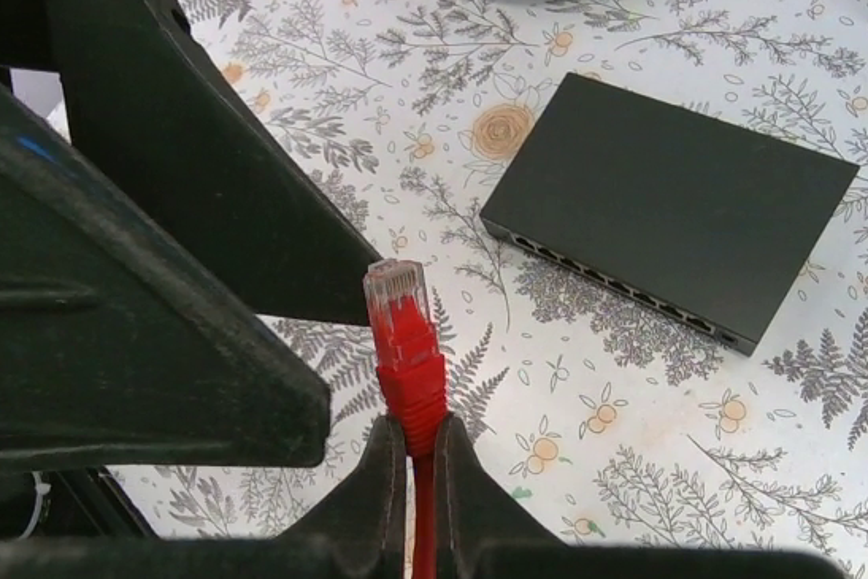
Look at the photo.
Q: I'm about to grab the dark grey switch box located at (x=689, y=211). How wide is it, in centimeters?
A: The dark grey switch box located at (x=689, y=211): about 10.1 cm.
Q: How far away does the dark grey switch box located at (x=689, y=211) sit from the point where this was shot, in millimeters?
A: The dark grey switch box located at (x=689, y=211) sits about 310 mm away.
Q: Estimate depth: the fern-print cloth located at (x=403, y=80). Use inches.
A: The fern-print cloth located at (x=403, y=80) sits about 16.7 in away.
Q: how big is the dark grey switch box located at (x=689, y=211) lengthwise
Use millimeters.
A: 154 mm.
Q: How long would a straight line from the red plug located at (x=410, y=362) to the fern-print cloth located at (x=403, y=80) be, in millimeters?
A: Roughly 346 mm in a straight line.
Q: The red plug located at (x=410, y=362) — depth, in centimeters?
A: 13.4 cm, roughly.
